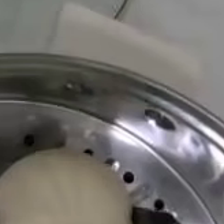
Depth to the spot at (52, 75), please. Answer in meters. about 0.241 meters
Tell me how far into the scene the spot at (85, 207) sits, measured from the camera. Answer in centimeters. about 22.4 centimeters
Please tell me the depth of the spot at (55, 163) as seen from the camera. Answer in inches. about 9.1 inches
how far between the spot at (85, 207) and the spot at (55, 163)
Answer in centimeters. about 2.7 centimeters
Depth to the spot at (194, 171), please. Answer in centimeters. about 25.7 centimeters
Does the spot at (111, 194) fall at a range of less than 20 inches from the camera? yes
